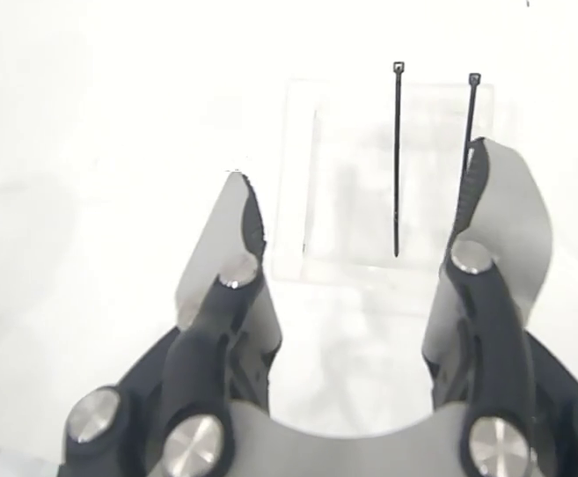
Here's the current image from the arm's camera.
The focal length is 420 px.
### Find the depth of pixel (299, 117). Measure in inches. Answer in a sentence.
The depth of pixel (299, 117) is 8.5 inches.

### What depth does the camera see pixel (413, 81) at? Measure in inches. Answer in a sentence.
Looking through the camera, pixel (413, 81) is about 7.6 inches away.

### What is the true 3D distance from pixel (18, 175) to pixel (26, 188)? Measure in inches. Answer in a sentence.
A straight line from pixel (18, 175) to pixel (26, 188) would be 0.4 inches long.

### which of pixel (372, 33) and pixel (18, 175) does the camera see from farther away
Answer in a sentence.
For pixel (372, 33) versus pixel (18, 175), the deeper object is pixel (18, 175).

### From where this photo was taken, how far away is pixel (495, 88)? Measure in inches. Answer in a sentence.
The distance between the lens and pixel (495, 88) is 7.1 inches.

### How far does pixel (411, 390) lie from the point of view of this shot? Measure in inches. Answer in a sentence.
The z-distance from the camera to pixel (411, 390) is 8.4 inches.

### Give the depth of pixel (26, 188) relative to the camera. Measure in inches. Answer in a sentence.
Pixel (26, 188) has a depth from the camera of 11.0 inches.

